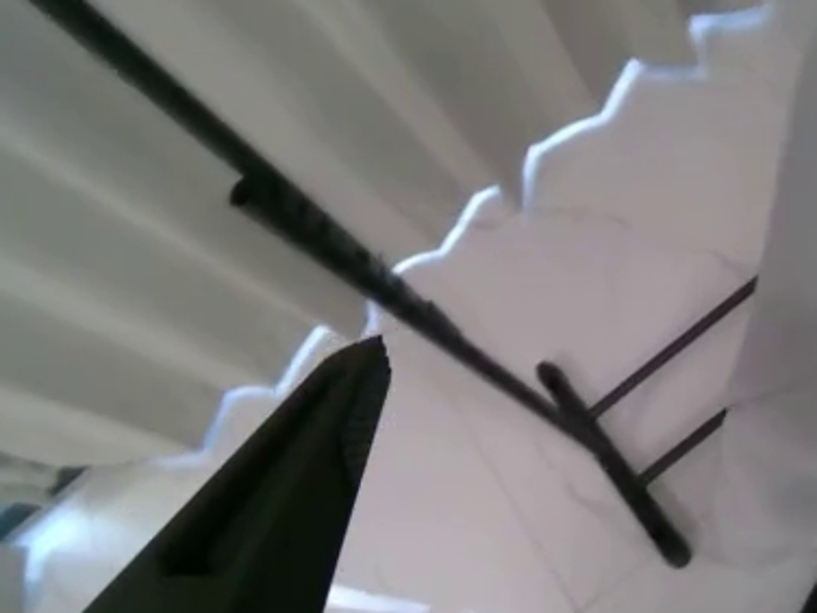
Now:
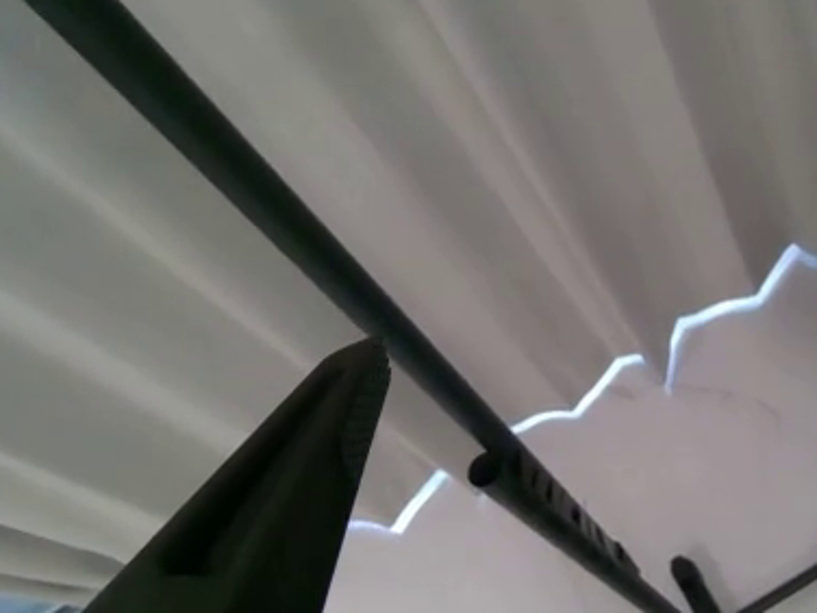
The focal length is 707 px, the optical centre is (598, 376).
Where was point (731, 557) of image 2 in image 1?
[591, 356]
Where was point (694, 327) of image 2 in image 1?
[545, 152]
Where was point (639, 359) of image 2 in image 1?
[496, 191]
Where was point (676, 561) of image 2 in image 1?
[542, 366]
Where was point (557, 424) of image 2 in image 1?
[426, 265]
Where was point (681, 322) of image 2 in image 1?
[532, 150]
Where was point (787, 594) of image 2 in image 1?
[642, 379]
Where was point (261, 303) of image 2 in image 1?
[77, 148]
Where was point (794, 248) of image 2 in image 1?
[634, 63]
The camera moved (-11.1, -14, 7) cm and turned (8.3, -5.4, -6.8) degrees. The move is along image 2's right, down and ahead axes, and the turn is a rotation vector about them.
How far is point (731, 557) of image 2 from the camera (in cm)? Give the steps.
In image 1: (591, 356)
Lens distortion: small
With the camera's turn undone = (591, 356) rotated by (-8.3, 5.4, 6.8) degrees = (654, 462)
Shift in y = 462 − 557 = -95 px
Pixels from centre = 462 − 376 = 86 px
Depth = (focal length × move down − pixels from centre × move ahead) / shift = (707 × (-14) − 86 × 7) / (-95) = (-9898 − 602) / (-95) = -10500 / (-95) = 110.5 cm
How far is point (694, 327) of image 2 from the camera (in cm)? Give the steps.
In image 1: (545, 152)
Lens distortion: small
With the camera's turn undone = (545, 152) rotated by (-8.3, 5.4, 6.8) degrees = (632, 260)
Shift in y = 260 − 327 = -67 px
Pixels from centre = 260 − 376 = -116 px
Depth = (focal length × move down − pixels from centre × move ahead) / shift = (707 × (-14) − (-116) × 7) / (-67) = (-9898 − (-812)) / (-67) = -9086 / (-67) = 135.6 cm
